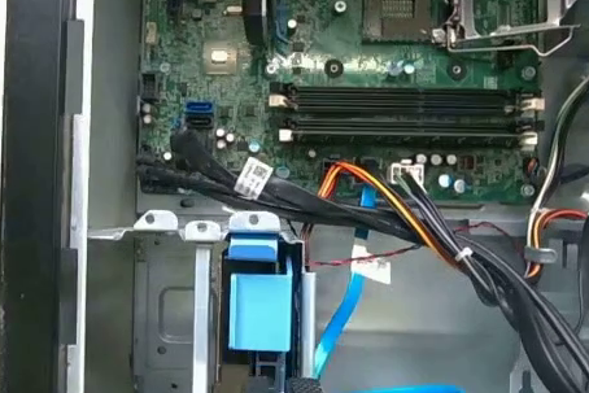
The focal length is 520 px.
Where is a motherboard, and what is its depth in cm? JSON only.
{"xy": [297, 4], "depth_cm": 32.0}
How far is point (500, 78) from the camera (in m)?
0.312
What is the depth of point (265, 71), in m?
0.319
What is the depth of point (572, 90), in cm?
31.8
